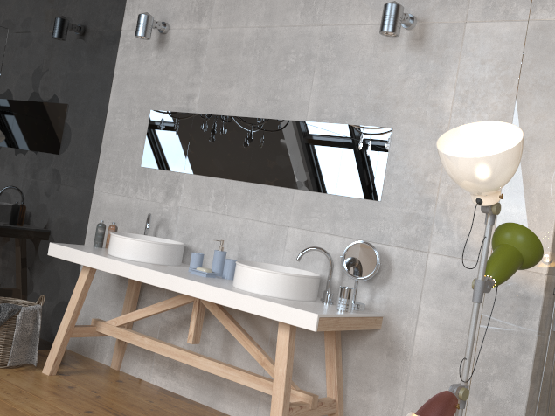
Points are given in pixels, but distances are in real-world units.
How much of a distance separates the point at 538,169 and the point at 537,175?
2 cm

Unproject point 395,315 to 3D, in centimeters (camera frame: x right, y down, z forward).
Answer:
(58, 52, 381)

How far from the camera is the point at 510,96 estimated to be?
11.6 feet

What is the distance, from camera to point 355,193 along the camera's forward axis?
158 inches

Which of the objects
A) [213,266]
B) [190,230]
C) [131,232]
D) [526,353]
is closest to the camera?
[526,353]

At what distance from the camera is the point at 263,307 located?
141 inches

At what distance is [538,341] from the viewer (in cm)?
273

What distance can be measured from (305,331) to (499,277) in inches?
68.7

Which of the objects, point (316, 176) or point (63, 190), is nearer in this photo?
point (316, 176)

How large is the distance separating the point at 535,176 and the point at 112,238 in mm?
2542

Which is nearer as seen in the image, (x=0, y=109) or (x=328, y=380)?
(x=328, y=380)

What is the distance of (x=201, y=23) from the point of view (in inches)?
192

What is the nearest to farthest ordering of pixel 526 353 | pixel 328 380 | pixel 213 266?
pixel 526 353
pixel 328 380
pixel 213 266

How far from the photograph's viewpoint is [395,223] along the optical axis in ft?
12.7

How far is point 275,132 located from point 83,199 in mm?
1644

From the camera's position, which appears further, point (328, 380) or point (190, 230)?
point (190, 230)

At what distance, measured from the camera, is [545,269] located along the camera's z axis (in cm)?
274

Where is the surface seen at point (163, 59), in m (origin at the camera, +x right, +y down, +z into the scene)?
(-0.74, -0.97, 5.05)

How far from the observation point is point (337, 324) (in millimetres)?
3542

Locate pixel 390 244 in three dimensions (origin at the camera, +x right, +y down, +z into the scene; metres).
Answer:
(0.56, 0.18, 3.86)

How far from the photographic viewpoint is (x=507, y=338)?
9.19 ft

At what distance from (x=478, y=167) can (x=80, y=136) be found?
3.52m

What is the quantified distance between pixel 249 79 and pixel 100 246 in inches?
54.7
